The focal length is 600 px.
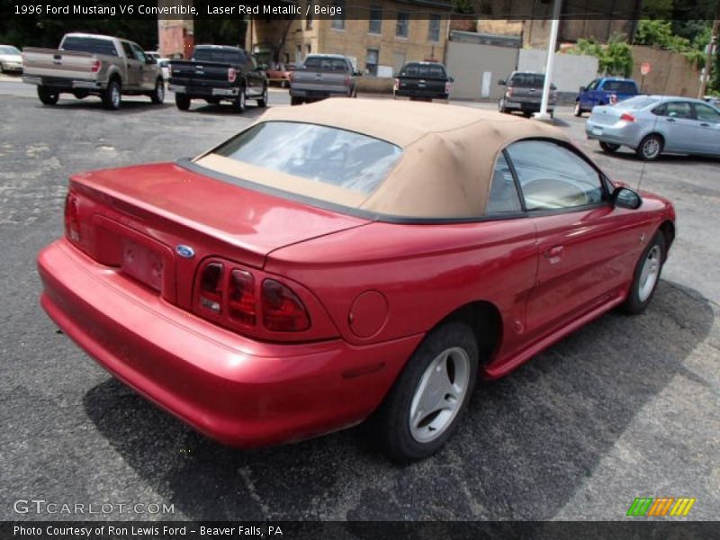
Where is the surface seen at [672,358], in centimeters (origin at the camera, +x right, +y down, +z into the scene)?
(211, 60, 402)

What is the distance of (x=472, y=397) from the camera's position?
10.9 feet

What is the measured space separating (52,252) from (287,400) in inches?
63.0

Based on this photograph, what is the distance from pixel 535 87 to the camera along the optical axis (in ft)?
75.0

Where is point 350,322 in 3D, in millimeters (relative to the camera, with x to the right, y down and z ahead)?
(-34, 191, 2166)

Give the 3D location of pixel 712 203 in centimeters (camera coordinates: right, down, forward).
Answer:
(581, -109, 983)

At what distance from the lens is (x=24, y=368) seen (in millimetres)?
3199

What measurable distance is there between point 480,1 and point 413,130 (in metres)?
66.5

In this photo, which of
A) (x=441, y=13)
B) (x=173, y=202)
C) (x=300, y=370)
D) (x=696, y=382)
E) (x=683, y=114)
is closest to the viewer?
(x=300, y=370)

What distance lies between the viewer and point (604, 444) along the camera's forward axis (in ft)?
9.84

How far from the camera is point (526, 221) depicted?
2.99 metres

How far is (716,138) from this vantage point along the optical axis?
48.1 feet

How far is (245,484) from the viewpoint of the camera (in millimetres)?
2480

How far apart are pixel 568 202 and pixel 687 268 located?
332cm

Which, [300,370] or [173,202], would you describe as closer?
[300,370]

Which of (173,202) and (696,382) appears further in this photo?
(696,382)

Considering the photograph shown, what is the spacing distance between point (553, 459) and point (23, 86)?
964 inches

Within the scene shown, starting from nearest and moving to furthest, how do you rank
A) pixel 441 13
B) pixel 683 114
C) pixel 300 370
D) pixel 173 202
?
1. pixel 300 370
2. pixel 173 202
3. pixel 683 114
4. pixel 441 13

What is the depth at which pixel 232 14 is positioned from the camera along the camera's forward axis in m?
50.3

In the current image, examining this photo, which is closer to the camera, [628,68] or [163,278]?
[163,278]

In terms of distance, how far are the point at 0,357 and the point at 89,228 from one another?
45.4 inches

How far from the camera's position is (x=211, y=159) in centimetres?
329

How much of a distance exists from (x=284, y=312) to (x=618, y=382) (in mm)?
2458
